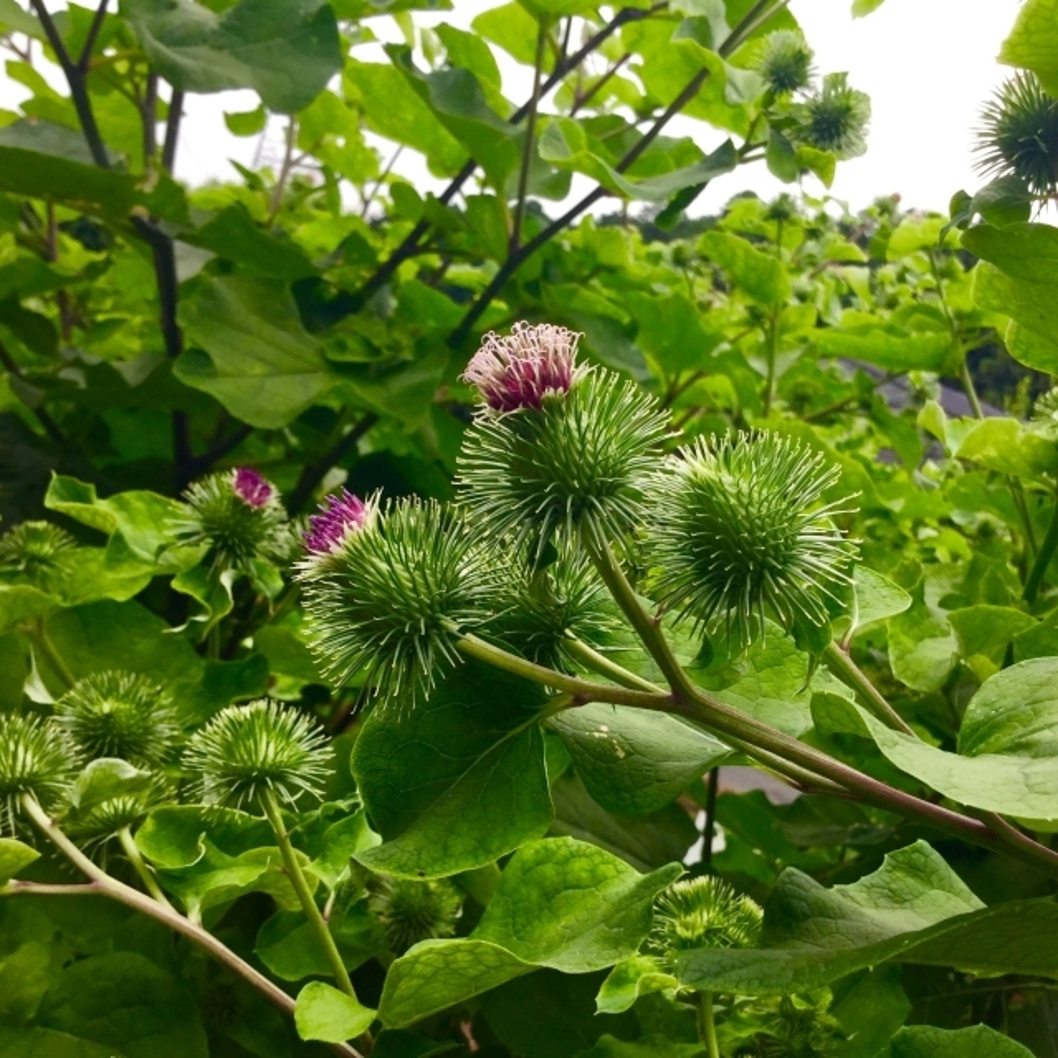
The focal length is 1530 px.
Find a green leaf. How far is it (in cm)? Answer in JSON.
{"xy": [837, 928], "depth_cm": 29.3}
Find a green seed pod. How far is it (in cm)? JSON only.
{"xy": [554, 443], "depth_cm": 28.7}
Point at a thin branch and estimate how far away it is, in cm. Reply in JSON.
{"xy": [529, 139], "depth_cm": 48.6}
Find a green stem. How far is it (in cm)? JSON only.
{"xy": [146, 910], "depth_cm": 34.3}
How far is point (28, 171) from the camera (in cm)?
47.5
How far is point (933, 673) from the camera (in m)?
0.387
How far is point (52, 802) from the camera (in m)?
0.369
